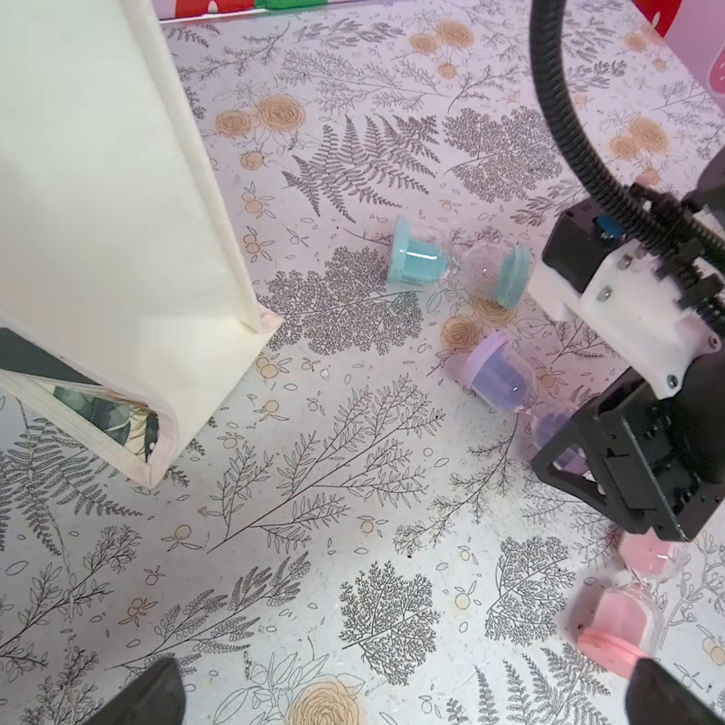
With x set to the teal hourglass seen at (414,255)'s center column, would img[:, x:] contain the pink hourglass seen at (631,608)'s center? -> yes
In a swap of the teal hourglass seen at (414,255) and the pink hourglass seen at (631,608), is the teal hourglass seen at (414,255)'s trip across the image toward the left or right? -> right
